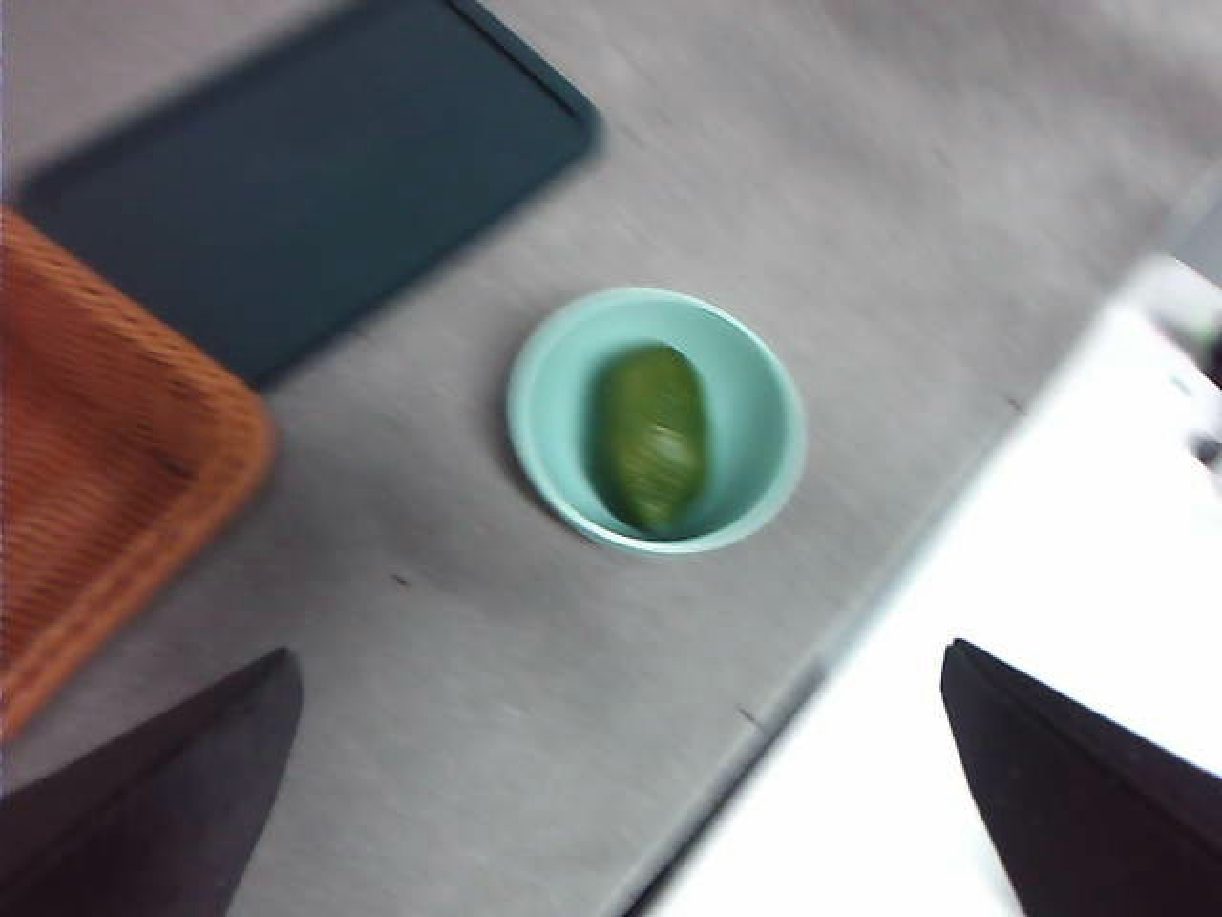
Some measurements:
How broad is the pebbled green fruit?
About 1.9 in
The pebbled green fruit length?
About 3.3 in
